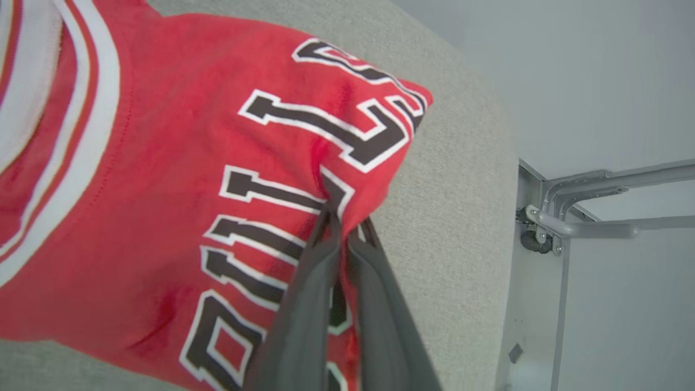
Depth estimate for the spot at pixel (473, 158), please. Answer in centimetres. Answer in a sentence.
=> The distance between the lens and the spot at pixel (473, 158) is 27.6 centimetres.
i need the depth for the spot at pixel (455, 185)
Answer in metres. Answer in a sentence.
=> From where the picture was taken, the spot at pixel (455, 185) is about 0.253 metres away.
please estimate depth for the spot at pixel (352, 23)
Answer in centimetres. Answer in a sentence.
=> The depth of the spot at pixel (352, 23) is 23.2 centimetres.
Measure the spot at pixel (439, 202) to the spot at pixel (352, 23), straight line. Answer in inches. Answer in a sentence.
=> Going straight from the spot at pixel (439, 202) to the spot at pixel (352, 23) covers 6.9 inches.
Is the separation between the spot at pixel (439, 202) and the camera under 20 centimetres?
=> No
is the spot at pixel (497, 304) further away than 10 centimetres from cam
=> Yes
